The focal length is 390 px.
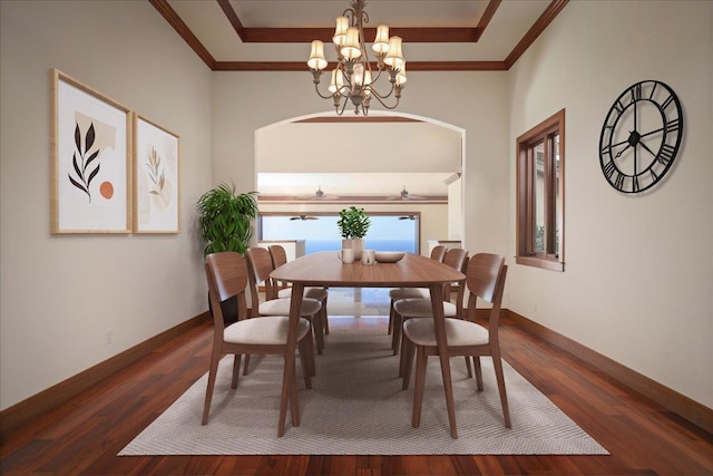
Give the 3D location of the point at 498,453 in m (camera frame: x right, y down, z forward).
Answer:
(0.62, 0.95, 1.72)

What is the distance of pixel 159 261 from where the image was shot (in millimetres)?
3414

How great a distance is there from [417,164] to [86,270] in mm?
6476

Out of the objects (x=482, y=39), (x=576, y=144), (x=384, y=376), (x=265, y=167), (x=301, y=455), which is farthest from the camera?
(x=265, y=167)

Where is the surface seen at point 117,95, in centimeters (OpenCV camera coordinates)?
(-173, -103, 282)

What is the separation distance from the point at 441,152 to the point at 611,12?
5.30 meters

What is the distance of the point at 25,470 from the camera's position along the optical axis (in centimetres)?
160

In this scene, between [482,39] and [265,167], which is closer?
[482,39]

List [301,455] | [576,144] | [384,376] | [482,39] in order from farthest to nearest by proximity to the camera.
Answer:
[482,39] → [576,144] → [384,376] → [301,455]

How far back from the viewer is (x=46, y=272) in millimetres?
2174

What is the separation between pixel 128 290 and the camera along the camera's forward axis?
294cm

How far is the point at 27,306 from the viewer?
6.71 ft

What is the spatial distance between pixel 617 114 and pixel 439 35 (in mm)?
2150

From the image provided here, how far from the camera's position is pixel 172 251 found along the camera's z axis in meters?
3.64

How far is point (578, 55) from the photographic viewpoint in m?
3.13

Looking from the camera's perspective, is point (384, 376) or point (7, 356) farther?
point (384, 376)

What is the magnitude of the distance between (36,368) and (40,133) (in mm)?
1271

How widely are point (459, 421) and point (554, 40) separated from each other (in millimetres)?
3362

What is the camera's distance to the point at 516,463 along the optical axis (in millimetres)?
1651

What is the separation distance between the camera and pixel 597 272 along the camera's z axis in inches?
113

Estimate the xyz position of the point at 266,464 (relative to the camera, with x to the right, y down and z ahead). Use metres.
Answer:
(-0.38, 0.95, 1.65)

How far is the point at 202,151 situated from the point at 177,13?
52.9 inches

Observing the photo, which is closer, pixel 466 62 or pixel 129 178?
pixel 129 178
